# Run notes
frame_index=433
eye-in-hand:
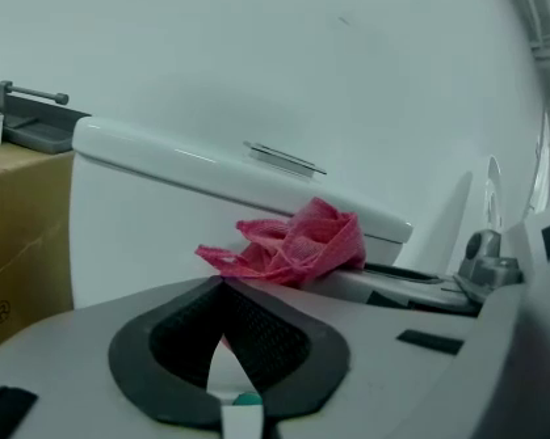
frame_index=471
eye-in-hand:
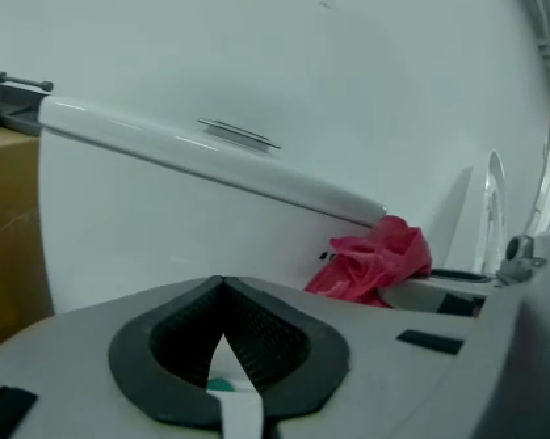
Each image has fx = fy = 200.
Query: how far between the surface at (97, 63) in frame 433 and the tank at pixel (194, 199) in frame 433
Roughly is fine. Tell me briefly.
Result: I get 0.35 metres.
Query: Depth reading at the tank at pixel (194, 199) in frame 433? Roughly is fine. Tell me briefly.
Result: Close to 0.13 metres.
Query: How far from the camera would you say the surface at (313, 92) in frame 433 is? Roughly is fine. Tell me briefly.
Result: Roughly 0.33 metres from the viewpoint.
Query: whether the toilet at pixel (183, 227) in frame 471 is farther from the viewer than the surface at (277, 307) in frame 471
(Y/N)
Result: Y
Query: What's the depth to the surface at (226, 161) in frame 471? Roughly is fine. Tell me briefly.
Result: Roughly 0.14 metres.
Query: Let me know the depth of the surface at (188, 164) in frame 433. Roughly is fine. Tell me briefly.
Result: Approximately 0.12 metres.
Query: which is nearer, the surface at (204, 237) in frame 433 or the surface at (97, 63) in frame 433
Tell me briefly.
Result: The surface at (204, 237) in frame 433 is in front.
